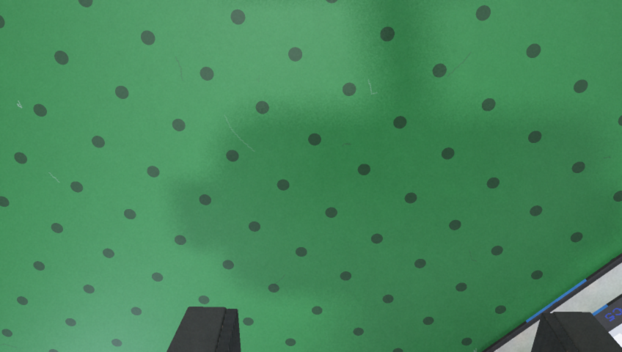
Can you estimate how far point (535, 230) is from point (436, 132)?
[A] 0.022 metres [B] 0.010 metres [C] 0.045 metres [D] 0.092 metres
C

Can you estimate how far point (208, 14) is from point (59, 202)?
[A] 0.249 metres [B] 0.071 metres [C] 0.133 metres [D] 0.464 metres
B

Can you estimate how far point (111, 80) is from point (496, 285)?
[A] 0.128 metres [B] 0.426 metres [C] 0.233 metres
A

